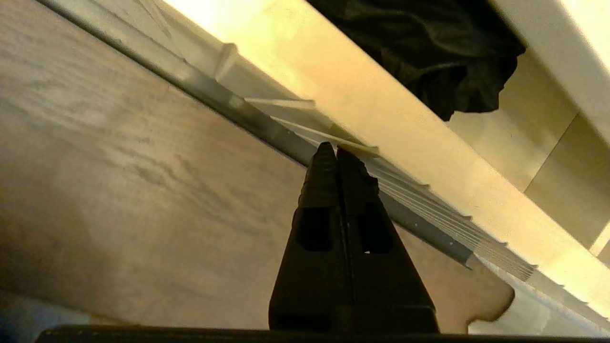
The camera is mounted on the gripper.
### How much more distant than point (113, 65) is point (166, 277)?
About 3.4 inches.

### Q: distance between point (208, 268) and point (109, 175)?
About 8.4 inches.

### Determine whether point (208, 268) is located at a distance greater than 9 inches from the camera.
Yes.

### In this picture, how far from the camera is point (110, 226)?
About 18.1 inches.

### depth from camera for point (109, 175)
About 17.5 inches.

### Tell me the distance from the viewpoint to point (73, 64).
About 15.8 inches.

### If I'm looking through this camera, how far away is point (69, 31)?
About 15.5 inches.

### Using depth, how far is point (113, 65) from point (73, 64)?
About 1.8 inches.

